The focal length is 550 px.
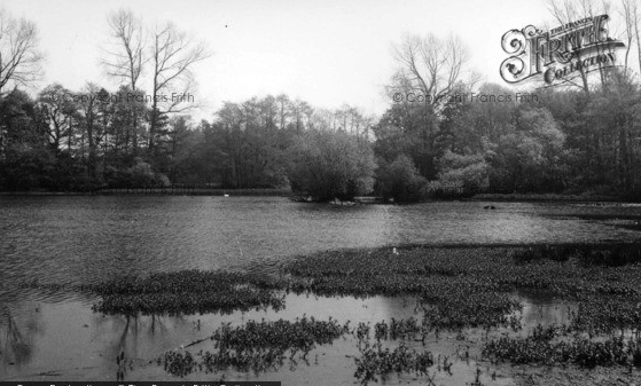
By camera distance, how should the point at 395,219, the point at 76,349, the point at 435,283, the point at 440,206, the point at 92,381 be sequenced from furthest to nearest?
1. the point at 440,206
2. the point at 395,219
3. the point at 435,283
4. the point at 76,349
5. the point at 92,381

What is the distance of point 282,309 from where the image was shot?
54.3ft

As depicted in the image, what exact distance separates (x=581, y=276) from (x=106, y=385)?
1787cm

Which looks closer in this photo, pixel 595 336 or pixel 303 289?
pixel 595 336

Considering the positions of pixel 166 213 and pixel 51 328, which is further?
pixel 166 213

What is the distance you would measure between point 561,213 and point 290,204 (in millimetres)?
31484

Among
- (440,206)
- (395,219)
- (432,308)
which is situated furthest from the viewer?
(440,206)

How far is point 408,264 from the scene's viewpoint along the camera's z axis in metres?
23.8

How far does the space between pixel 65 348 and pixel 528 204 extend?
64973mm

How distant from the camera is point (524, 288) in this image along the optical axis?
19.7 metres

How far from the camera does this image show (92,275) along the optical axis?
21.5m

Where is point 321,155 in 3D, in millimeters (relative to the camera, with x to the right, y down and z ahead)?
(150, -5214, 75483)

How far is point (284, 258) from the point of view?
26.6 meters

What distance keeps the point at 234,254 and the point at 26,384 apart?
17708mm

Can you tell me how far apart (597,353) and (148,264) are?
18584mm

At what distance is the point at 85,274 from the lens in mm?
21750

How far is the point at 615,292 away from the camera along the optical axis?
18372 mm

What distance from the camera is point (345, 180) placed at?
248 ft

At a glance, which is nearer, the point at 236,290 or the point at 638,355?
the point at 638,355

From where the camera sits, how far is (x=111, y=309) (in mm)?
15967

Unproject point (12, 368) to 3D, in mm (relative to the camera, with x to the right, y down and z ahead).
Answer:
(-6262, 3562, 11051)

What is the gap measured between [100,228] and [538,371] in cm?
3329

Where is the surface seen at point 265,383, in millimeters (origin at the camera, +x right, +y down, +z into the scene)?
(-1010, 3489, 10044)
